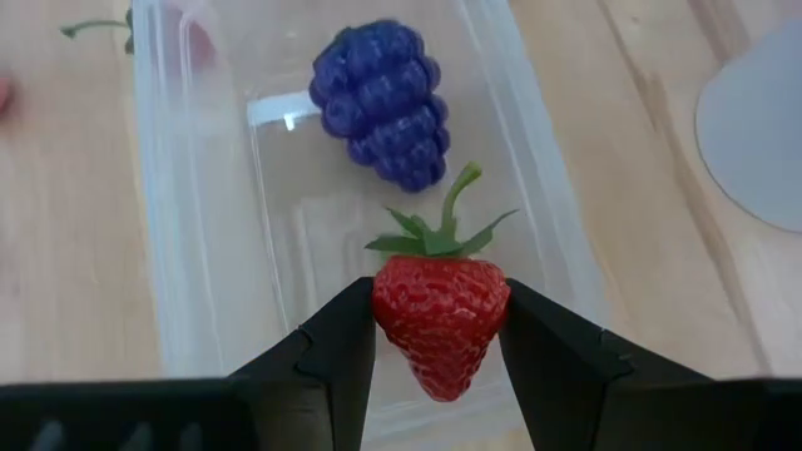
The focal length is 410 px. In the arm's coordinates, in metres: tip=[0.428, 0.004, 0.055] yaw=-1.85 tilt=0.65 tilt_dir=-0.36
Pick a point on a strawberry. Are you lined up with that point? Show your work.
Strawberry: pixel (440, 316)
Going straight down, the gripper lands at: (441, 300)
Error right in the picture: about -0.003 m
Error up in the picture: about -0.006 m
Picture right, in the arm's axes = (cos(yaw), sin(yaw)) = (cos(-1.85), sin(-1.85)) = (-0.276, -0.961)
Picture up, in the arm's axes = (-sin(yaw), cos(yaw)) = (0.961, -0.276)
Move = error right * picture right + error up * picture up = -0.003 * (-0.276, -0.961) + (-0.006) * (0.961, -0.276) = (-0.005, 0.005) m
Target = tip + move = (0.428, 0.004) + (-0.005, 0.005) = (0.423, 0.009) m
Length of the move = sqrt((-0.005)^2 + 0.005^2) = 0.007 m
Lined up (within 0.02 m)? 0.007 < 0.02, so yes
